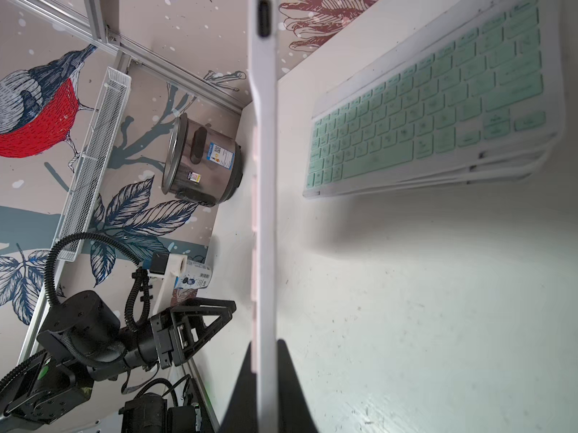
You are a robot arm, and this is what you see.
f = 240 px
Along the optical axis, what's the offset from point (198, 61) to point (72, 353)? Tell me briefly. Looks like -36.9 centimeters.
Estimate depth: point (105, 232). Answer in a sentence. The camera is 64.6 centimeters from point (105, 232).
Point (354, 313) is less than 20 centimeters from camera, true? No.
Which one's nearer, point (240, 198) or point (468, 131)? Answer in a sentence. That's point (468, 131).
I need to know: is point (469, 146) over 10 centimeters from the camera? Yes.
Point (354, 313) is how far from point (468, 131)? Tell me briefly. Close to 19.4 centimeters.
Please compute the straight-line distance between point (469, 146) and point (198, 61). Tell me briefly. Just about 69.0 centimeters.
